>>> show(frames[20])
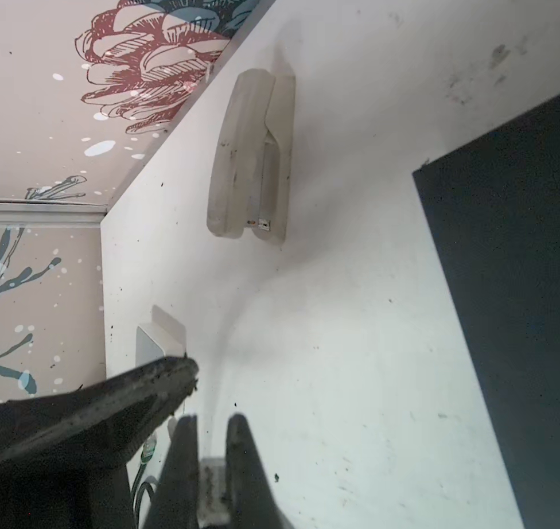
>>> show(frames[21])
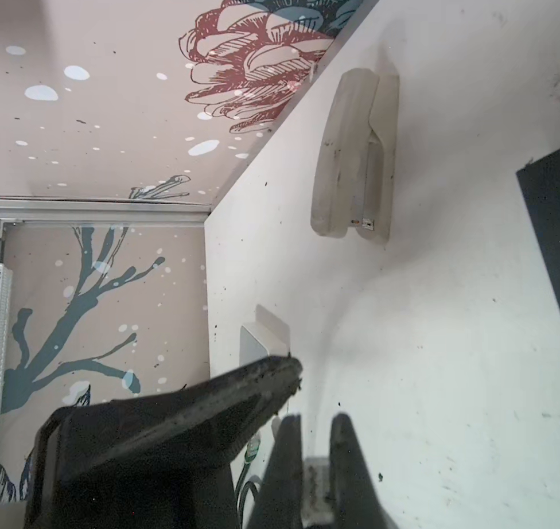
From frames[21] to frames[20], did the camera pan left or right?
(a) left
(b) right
b
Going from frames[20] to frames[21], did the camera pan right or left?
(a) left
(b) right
a
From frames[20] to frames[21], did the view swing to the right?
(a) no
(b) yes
a
